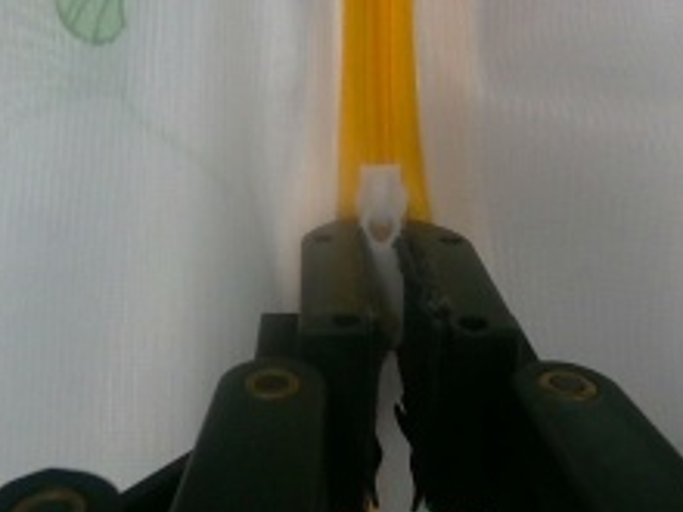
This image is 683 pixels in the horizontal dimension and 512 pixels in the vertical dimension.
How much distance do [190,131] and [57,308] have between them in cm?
4.3

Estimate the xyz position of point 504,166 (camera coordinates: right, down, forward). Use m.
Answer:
(0.027, -0.015, 0.112)

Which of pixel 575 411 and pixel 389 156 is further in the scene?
pixel 389 156

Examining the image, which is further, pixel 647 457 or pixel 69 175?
pixel 69 175

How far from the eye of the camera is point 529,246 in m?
0.116

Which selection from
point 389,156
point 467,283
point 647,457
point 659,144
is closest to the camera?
point 647,457

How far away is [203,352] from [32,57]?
0.061 meters

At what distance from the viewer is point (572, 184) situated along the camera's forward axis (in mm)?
128

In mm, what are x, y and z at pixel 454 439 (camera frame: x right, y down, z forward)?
(13, 21, 79)

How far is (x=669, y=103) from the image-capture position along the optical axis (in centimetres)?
12.8

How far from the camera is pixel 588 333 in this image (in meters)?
0.128

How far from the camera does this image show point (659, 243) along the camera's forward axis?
128mm

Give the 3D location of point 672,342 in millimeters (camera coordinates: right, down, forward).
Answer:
(62, 16, 129)

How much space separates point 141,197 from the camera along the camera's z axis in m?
0.109

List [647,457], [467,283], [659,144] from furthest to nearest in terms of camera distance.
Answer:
1. [659,144]
2. [467,283]
3. [647,457]

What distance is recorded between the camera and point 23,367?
0.384 ft

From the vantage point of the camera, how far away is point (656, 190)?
0.127m

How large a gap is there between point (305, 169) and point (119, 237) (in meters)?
0.034

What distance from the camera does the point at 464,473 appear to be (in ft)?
0.263

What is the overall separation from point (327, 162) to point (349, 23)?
0.021m

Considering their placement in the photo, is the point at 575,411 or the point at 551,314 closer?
the point at 575,411
